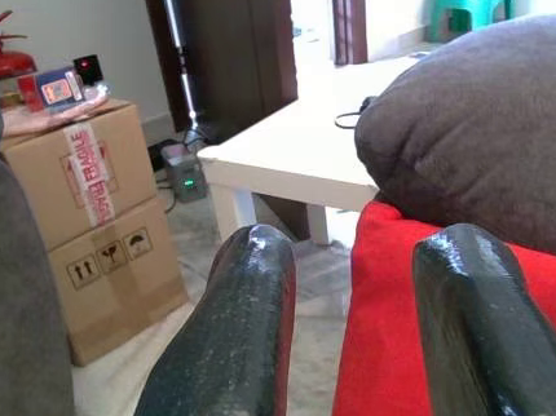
(1) Report the depth value at the point at [70, 265]. Use centimeters. Just the number.
Solution: 93
(2) What is the distance between the camera and the point at [476, 350]? Use centimeters. Just the number.
Solution: 6
(3) Does the point at [498, 53] sit beyond the 17 cm mark from the camera? Answer yes or no.
Solution: yes
(4) Estimate how far from the lens the point at [287, 70] is. Use centimeters. Just the number.
Solution: 110
(5) What's the distance to the point at [70, 92] from the camera position? Use centimeters. Just the number.
Solution: 91
(6) Tell me how far into the scene the point at [133, 308] sits, measured from the camera. Use centimeters. Just the number.
Solution: 104
